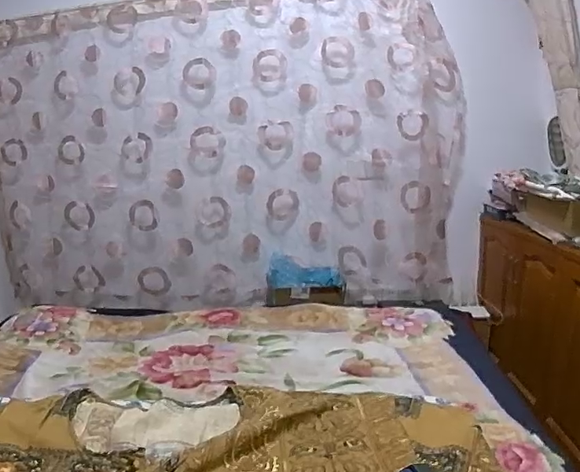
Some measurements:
point (332,348) vs point (453,75) nearer = point (332,348)
depth of point (178,17) (m) = 2.03
z offset point (511,178) from point (562,230) (m) = 0.32
